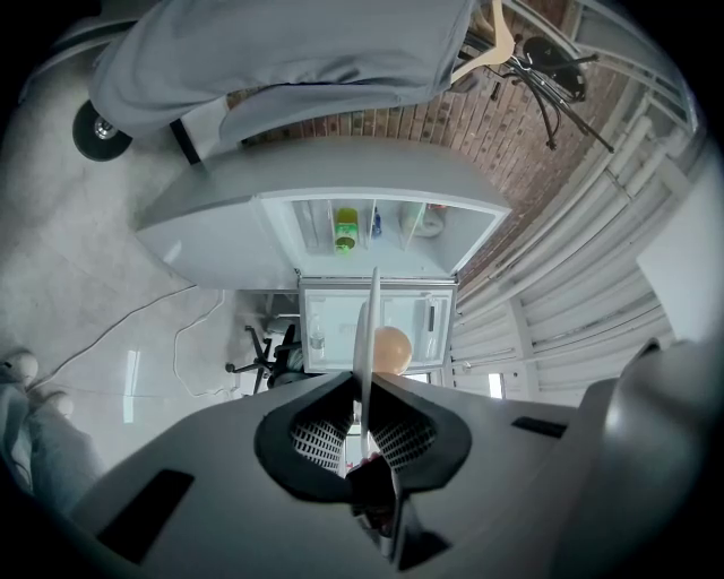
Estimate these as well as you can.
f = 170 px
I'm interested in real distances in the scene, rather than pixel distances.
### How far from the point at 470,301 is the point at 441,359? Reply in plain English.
roughly 62.7 in

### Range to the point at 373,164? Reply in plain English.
Maybe 19.2 in.

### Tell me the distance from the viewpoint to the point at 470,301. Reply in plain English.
That's 81.1 in.

